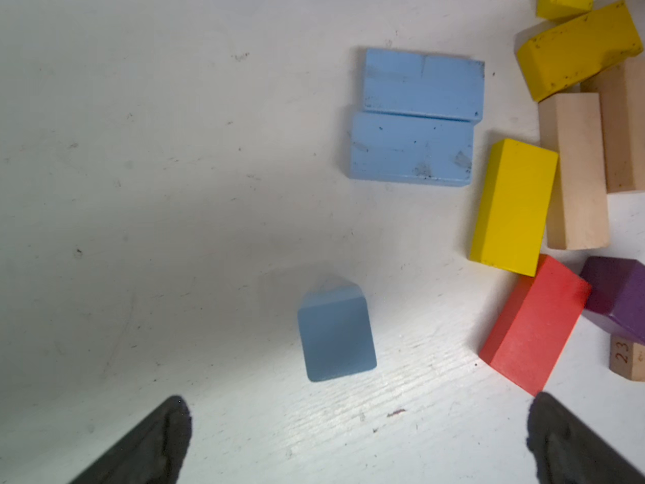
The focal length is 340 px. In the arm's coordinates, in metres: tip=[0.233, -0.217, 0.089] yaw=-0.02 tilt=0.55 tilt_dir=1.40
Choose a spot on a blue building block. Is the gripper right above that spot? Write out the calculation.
Blue building block: at (333, 317)
Where the gripper would land: (350, 354)
Error right in the picture ≈ -0.006 m
Error up in the picture ≈ 0.015 m
Picture right, in the arm's axes = (cos(yaw), sin(yaw)) = (cos(-0.02), sin(-0.02)) = (1.000, -0.020)
Picture up, in the arm's axes = (-sin(yaw), cos(yaw)) = (0.020, 1.000)
Move = error right × picture right + error up × picture up = -0.006 × (1.000, -0.020) + 0.015 × (0.020, 1.000) = (-0.006, 0.015) m
Goal = tip + move = (0.233, -0.217) + (-0.006, 0.015) = (0.227, -0.202) m
Length of the move = √((-0.006)² + 0.015²) = 0.016 m
Lined up (within 0.02 m)? 0.016 < 0.02, so yes
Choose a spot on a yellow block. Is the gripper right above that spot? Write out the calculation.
Yellow block: at (507, 238)
Where the gripper would land: (350, 354)
Error right in the picture ≈ 0.079 m
Error up in the picture ≈ 0.046 m
Picture right, in the arm's axes = (cos(yaw), sin(yaw)) = (cos(-0.02), sin(-0.02)) = (1.000, -0.020)
Picture up, in the arm's axes = (-sin(yaw), cos(yaw)) = (0.020, 1.000)
Move = error right × picture right + error up × picture up = 0.079 × (1.000, -0.020) + 0.046 × (0.020, 1.000) = (0.080, 0.044) m
Goal = tip + move = (0.233, -0.217) + (0.080, 0.044) = (0.313, -0.173) m
Length of the move = √(0.080² + 0.044²) = 0.091 m
Lined up (within 0.02 m)? 0.091 ≥ 0.02, so no
